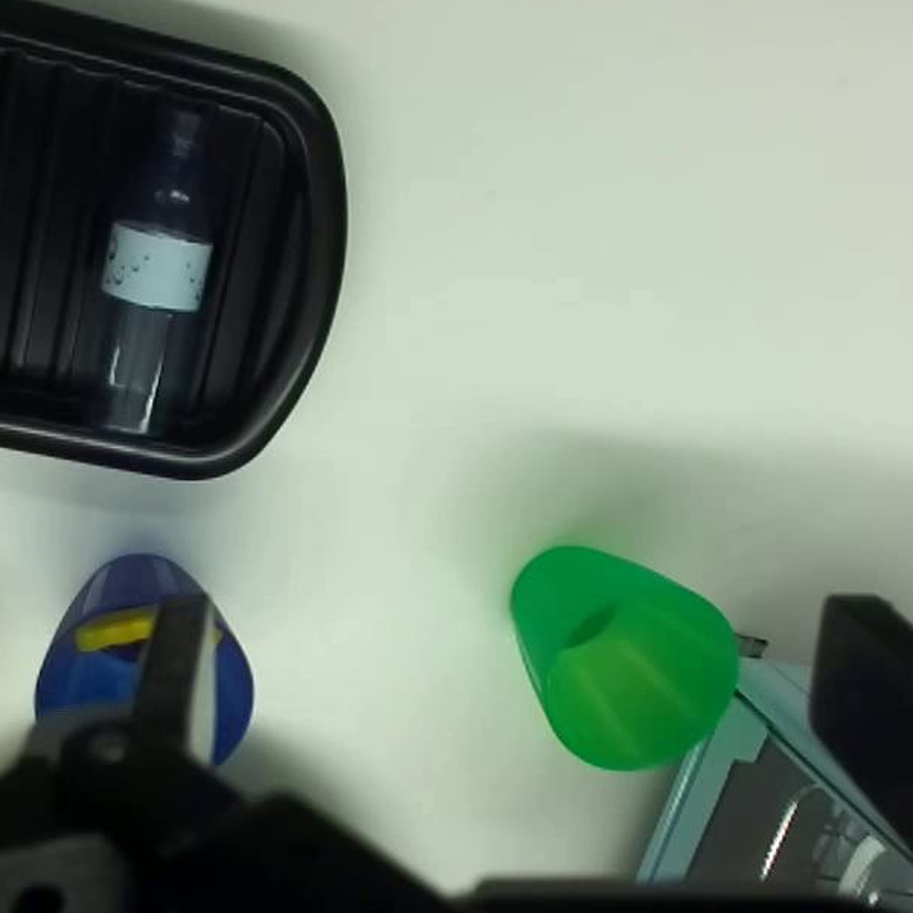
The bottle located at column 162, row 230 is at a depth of 388mm.
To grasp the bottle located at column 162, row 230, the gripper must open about 36mm.
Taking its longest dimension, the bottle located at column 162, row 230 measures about 119mm.
